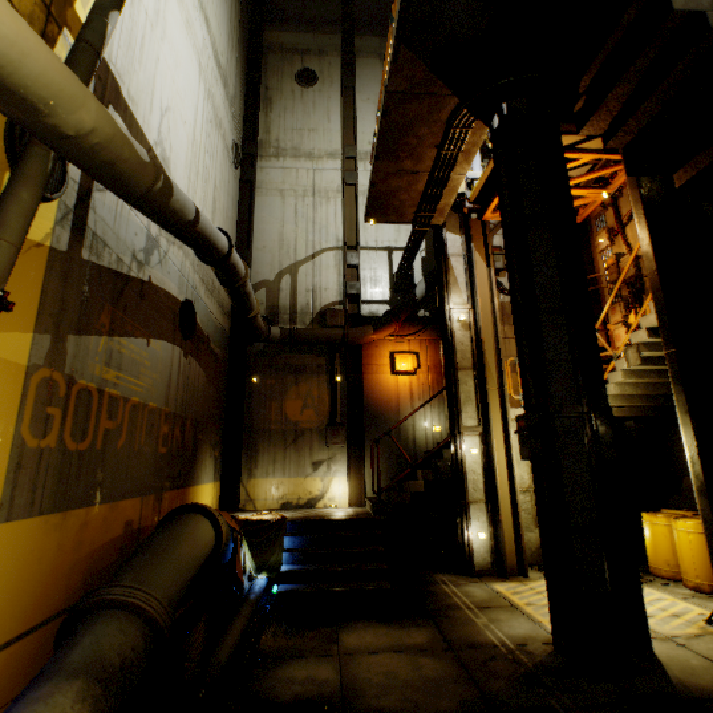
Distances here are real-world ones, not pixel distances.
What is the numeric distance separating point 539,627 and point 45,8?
9.78 metres

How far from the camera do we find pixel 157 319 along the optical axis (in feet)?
23.4

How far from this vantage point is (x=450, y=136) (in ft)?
25.1

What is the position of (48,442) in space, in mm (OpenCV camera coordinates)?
(-3150, 872, 4385)

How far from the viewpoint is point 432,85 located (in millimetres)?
6642

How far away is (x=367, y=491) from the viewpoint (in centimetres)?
1192

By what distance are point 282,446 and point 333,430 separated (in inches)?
59.9

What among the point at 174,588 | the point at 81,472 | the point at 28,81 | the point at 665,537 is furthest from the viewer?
the point at 665,537

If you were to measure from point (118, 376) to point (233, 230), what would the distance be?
8099mm

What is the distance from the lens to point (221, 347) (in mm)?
11456

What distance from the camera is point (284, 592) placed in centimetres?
764

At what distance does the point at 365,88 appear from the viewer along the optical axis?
15175mm

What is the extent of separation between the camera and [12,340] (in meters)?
3.85

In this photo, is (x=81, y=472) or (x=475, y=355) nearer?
(x=81, y=472)

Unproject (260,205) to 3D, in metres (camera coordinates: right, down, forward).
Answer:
(-3.14, -5.00, 13.78)

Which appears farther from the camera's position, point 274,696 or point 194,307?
point 194,307

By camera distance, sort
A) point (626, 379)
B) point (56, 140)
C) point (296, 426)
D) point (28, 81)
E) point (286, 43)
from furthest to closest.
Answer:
point (286, 43) → point (296, 426) → point (626, 379) → point (56, 140) → point (28, 81)

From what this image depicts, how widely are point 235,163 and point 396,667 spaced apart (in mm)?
12926

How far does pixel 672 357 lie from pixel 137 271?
8.41m

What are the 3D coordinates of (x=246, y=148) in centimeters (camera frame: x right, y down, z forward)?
(-369, -701, 1398)

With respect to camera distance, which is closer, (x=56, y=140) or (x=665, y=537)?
(x=56, y=140)

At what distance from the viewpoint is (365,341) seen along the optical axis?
12.3 m

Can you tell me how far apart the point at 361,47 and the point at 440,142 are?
1096 cm
